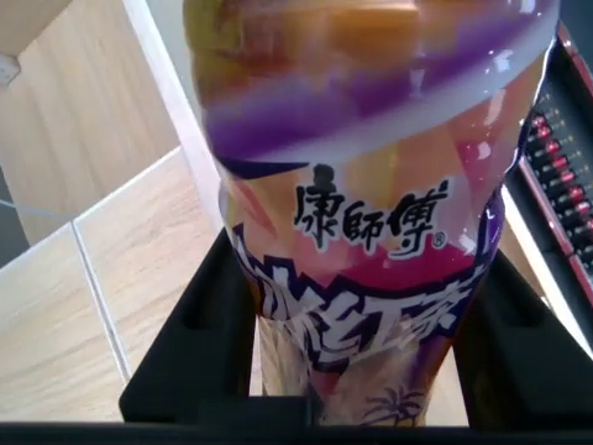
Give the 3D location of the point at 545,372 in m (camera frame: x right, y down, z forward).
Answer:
(0.044, 0.026, 0.068)

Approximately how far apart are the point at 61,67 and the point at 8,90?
250 mm

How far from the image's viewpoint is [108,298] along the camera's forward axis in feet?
1.062

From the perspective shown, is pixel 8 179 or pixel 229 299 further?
pixel 8 179

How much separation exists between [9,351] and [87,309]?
5.08 inches

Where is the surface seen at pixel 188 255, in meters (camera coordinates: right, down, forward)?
(-0.074, 0.023, 0.283)

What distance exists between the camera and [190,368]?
0.235 feet

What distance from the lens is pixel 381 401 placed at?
0.091 m

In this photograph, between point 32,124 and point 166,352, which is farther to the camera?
point 32,124

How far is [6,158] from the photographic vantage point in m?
1.260

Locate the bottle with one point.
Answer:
(363,210)

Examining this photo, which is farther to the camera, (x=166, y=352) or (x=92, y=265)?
(x=92, y=265)

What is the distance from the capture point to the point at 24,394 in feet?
1.271

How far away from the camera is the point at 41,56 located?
117.9 centimetres

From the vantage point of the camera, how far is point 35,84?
3.971ft

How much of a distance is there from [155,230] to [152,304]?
0.055 m

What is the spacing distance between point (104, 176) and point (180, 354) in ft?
3.691

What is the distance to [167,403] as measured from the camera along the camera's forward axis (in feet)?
0.217
